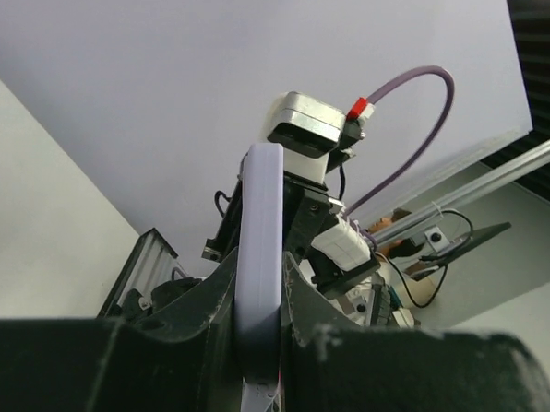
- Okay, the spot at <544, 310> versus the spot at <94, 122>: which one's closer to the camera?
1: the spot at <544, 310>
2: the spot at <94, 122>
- 2
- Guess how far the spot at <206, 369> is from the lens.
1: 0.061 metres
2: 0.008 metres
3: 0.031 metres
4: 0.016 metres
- 1
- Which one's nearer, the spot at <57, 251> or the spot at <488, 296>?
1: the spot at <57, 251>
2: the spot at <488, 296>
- 1
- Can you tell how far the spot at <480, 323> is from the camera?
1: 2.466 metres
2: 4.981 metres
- 1
